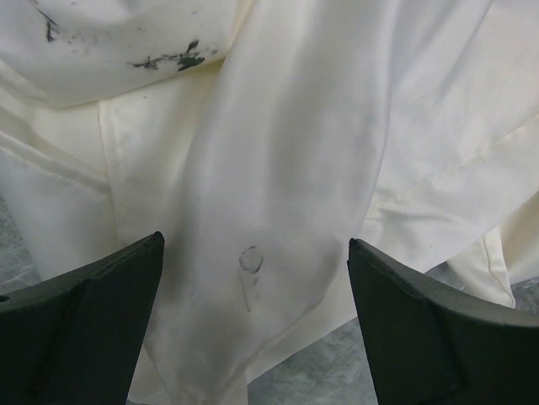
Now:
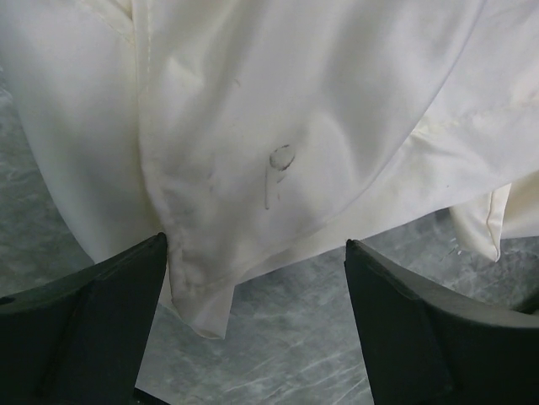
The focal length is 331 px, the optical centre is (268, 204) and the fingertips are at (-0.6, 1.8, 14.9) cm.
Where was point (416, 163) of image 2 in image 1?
[395, 231]
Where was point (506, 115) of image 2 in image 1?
[461, 172]
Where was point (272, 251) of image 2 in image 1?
[267, 345]
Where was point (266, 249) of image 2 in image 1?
[261, 346]
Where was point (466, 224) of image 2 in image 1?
[469, 276]
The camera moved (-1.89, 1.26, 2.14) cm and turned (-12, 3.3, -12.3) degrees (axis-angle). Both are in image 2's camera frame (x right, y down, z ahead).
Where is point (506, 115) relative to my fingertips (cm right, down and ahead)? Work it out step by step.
Match in image 1: (461, 172)
Lens distortion: small
Without the rotation = (461, 172) rotated by (12, -3.3, 12.3) degrees = (451, 143)
Shift in x = 451 − 506 = -55 px
Pixels from centre = 451 − 268 = 183 px
Depth = (focal length × move right − pixels from centre × move ahead) / shift = (331 × (-1.89) − 183 × 2.14) / (-55) = (-625.59 − 391.62) / (-55) = -1017.21 / (-55) = 18.5 cm
Right of the camera ≈ 13.5 cm
Down from the camera ≈ -5.1 cm
From the fingertips = (right, down, depth) − fingertips = (13.5, -5.1, 18.5) − (-0.6, 1.8, 14.9) = (14.1, -6.9, 3.6) cm
Would the fingertips close on that exact spot? no
